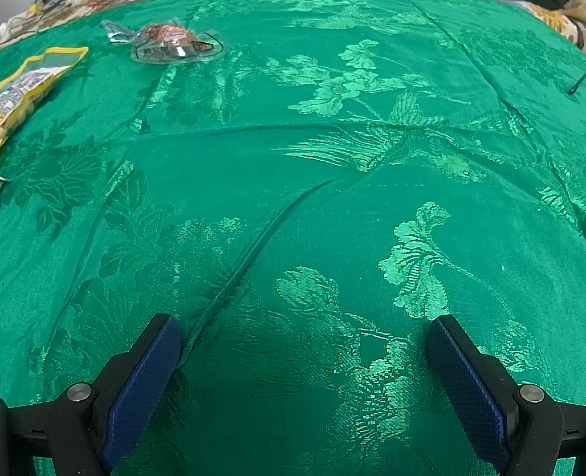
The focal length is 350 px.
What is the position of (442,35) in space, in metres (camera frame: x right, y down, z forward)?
(0.137, -0.185, 0.263)

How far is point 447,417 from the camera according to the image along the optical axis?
0.314 ft

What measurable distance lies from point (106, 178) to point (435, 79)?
0.216 metres

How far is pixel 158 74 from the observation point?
0.748 feet

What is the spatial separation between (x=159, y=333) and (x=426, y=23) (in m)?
0.346

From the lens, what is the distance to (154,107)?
0.200 meters

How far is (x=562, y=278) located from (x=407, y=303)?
0.251 ft

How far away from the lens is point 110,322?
11.9 centimetres

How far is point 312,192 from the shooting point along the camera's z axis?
0.497 feet

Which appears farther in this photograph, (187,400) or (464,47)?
(464,47)

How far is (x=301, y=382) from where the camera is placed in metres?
0.106

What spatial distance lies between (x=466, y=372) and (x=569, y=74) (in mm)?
338

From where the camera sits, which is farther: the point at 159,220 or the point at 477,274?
the point at 159,220

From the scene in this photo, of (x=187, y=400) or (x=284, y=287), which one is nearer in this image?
(x=187, y=400)

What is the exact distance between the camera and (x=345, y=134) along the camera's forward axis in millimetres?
174

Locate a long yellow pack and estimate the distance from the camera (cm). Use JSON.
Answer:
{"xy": [10, 98], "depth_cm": 19.5}

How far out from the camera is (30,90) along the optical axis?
20.1 centimetres

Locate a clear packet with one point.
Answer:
[172, 41]

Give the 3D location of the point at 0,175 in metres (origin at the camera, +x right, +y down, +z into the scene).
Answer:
(-0.200, -0.040, 0.175)
